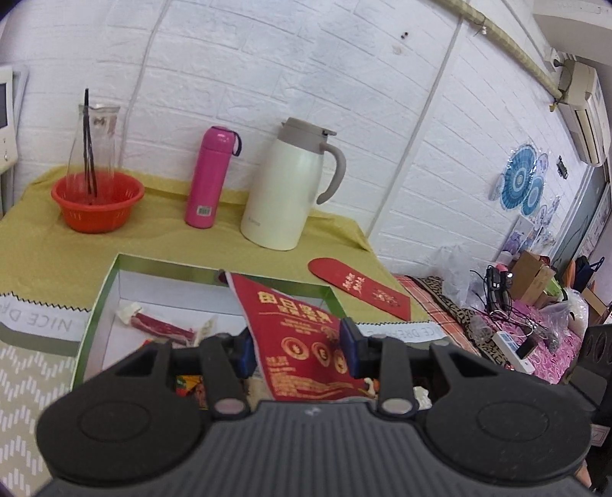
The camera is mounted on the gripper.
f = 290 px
Distance from camera: which is greater, the surface at (173, 130) or the surface at (74, 257)? Answer in a sentence.
The farther one is the surface at (173, 130).
What's the camera depth reading for the surface at (335, 211)? Answer in a sentence.
Its depth is about 29.0 in.
Is the surface at (310, 346) nearer to the camera than the surface at (435, 234), or the other way round? Answer in a sentence.
The surface at (310, 346) is closer.
Where along the depth axis is the surface at (310, 59), counting from the camera? Tell me briefly.
Close to 19.6 in.
I want to know how far the surface at (430, 202) is from the camera. Tell me briefly.
Looks like 33.3 in.
Distance between the surface at (435, 234) and the surface at (310, 346) please
Answer in a sentence.
They're about 36.0 in apart.
Estimate, in the real 3D scene, the distance from the surface at (430, 202) to the surface at (335, 211). Answer in a sentence.
It's about 13.3 in.
